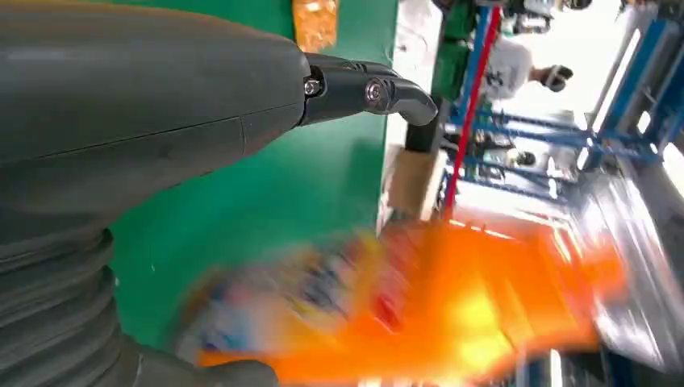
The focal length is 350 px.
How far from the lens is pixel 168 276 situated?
334mm

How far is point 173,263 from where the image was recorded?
336 mm

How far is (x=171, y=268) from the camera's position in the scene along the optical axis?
335mm
